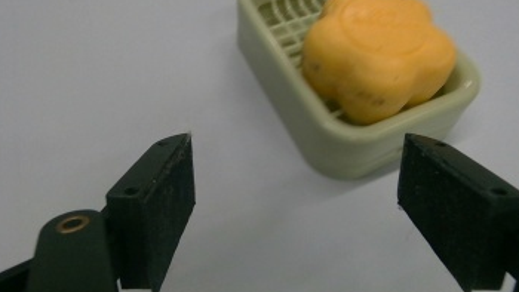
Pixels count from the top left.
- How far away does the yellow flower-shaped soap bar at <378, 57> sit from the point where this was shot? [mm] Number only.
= 127
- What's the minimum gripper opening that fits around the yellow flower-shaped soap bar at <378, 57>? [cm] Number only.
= 6.3
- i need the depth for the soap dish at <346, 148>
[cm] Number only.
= 13.5
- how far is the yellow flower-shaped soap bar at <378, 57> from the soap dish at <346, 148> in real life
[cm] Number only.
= 3.9
